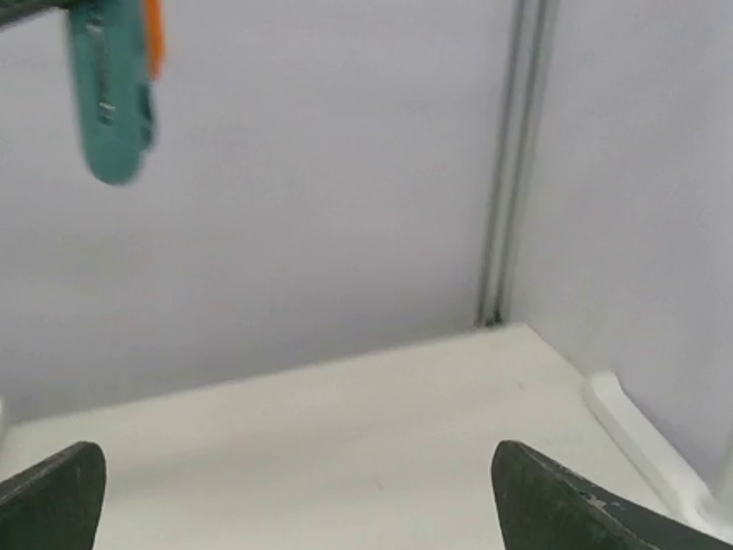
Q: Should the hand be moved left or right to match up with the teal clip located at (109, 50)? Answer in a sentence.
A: Relative to my fingers, the teal clip located at (109, 50) is on my left.
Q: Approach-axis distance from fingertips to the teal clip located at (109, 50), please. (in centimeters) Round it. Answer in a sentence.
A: Looking down the gripper's axis, the fingertips are behind the teal clip located at (109, 50) by 6 cm.
